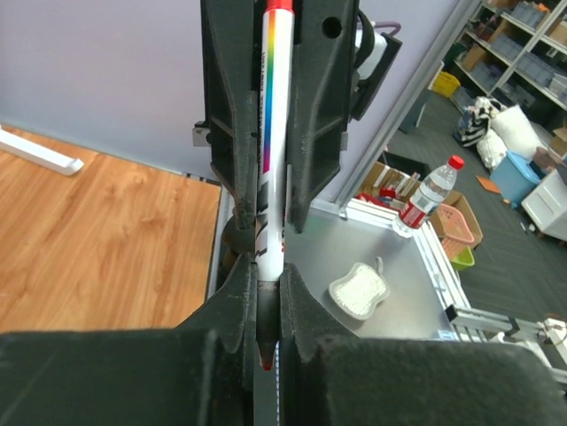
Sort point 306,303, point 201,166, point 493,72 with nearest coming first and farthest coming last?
point 306,303, point 201,166, point 493,72

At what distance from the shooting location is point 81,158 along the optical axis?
736mm

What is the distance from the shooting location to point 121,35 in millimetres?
697

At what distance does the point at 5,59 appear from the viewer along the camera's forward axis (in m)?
0.714

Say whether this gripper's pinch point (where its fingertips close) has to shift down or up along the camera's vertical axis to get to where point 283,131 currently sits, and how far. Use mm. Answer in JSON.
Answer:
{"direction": "up", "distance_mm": 47}

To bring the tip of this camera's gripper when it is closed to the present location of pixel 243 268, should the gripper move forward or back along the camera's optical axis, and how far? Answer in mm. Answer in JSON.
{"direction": "back", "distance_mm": 26}

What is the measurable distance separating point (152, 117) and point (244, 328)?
804mm

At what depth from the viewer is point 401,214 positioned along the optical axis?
954mm

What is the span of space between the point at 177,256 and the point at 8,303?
251mm

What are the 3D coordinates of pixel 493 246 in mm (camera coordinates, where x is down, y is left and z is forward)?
(249, -1573, 2894)

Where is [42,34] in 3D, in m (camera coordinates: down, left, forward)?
(-0.331, 0.446, 0.689)

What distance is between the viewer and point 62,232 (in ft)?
1.965

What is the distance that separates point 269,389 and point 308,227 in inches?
15.41

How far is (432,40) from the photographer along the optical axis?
0.716m

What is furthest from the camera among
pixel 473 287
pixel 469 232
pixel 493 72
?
pixel 493 72

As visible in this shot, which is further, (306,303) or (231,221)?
(231,221)

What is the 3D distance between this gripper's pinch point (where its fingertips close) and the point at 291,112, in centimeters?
5.8

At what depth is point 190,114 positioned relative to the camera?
80.4 centimetres

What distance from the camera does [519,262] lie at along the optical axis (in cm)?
286.7

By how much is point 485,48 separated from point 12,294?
19.047ft

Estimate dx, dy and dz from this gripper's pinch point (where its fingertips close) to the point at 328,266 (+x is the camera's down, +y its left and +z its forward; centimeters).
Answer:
(9.0, -9.7, 63.8)

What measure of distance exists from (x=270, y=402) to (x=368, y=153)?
1.802 feet

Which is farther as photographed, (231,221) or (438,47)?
(438,47)

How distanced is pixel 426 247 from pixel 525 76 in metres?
4.397

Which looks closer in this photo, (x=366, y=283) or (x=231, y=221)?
(x=231, y=221)

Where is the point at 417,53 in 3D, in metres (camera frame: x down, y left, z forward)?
(-0.301, -0.253, 0.731)

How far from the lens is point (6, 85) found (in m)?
0.746
